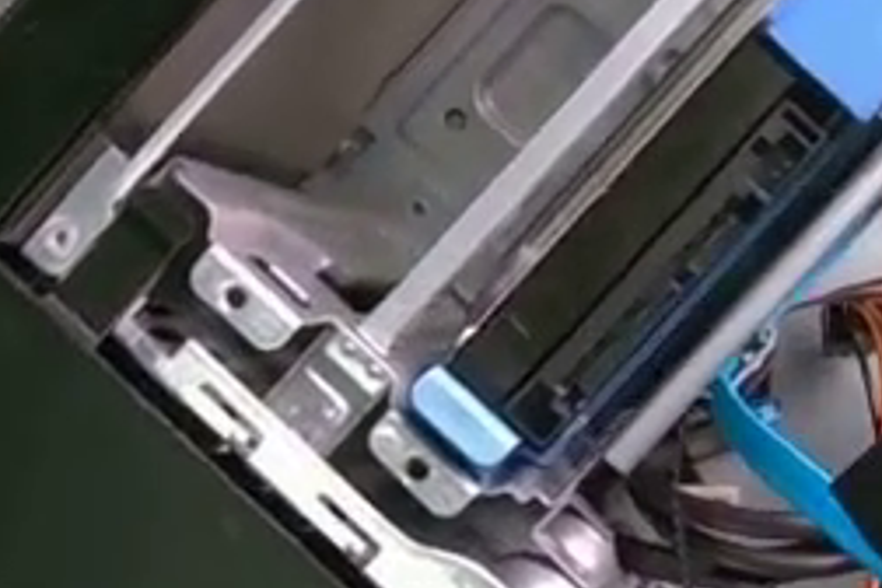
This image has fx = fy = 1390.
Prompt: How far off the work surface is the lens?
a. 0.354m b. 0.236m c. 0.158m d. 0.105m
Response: a

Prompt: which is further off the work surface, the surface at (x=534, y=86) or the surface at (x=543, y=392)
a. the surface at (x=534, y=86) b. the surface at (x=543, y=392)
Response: b

